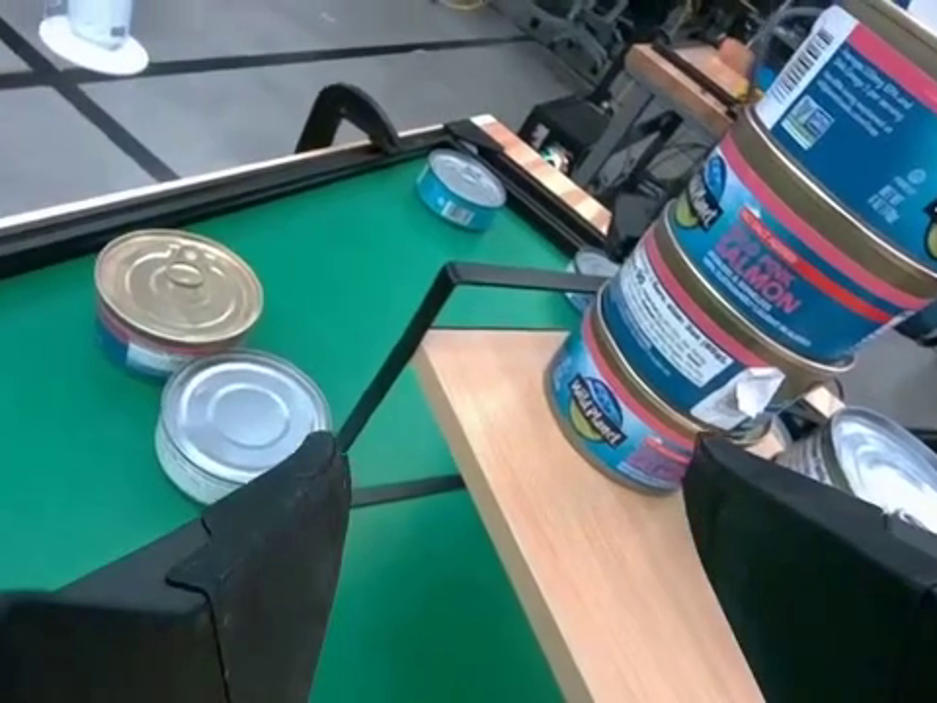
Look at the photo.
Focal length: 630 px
Question: I'd like the distance from the camera to the canned seafood tin @ x=461, y=192.
Answer: 609 mm

Question: Planning a pinch grasp on the canned seafood tin @ x=461, y=192: how wide is it?
Answer: 82 mm

Question: How much jaw opening does the gold tin @ x=180, y=289 require?
Answer: 87 mm

Question: I need the actual distance from the canned seafood tin @ x=461, y=192 to the gold tin @ x=180, y=289, not the on-screen one.
Answer: 324 mm

Question: The blue-labelled tin @ x=809, y=274 vs the gold tin @ x=180, y=289, which is nearer the lens?
Answer: The blue-labelled tin

